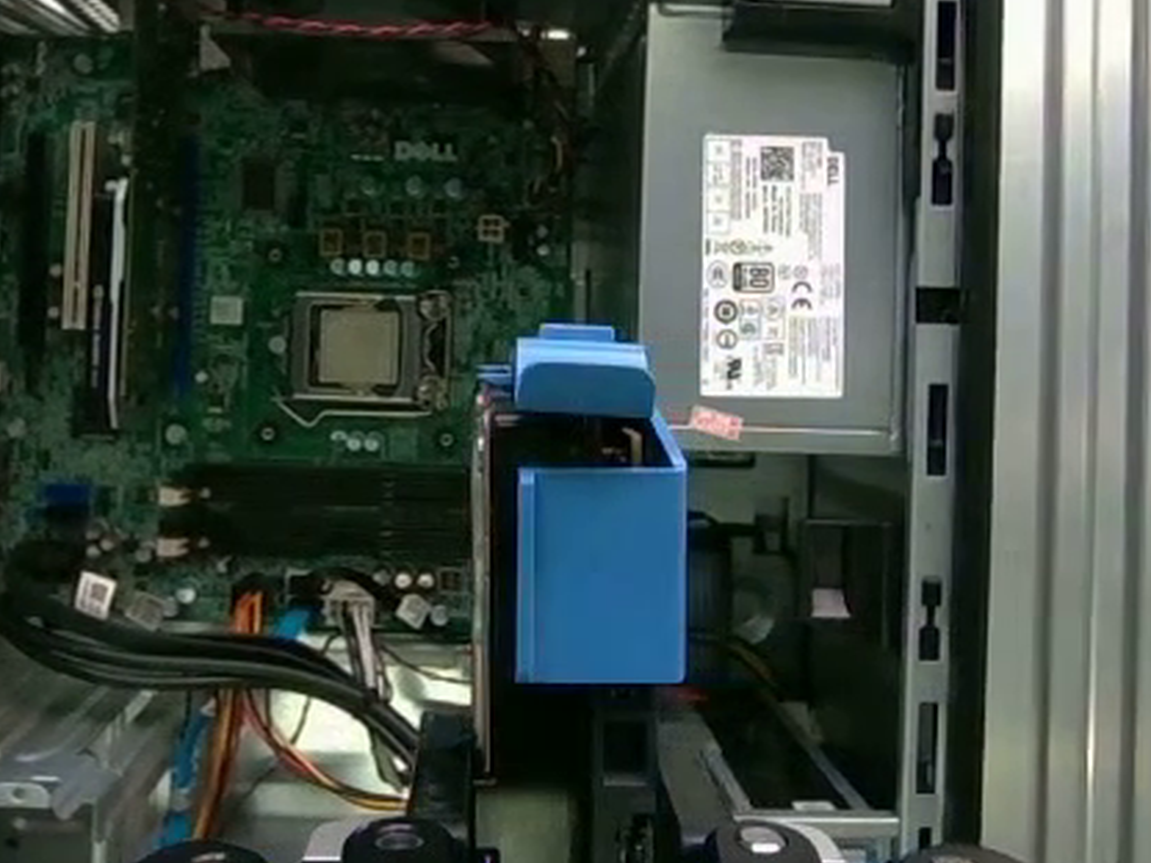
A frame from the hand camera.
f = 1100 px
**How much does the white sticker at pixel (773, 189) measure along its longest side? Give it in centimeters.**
7.7cm

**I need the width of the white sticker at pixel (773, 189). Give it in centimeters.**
4.2cm

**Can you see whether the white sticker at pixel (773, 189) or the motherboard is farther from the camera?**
the motherboard

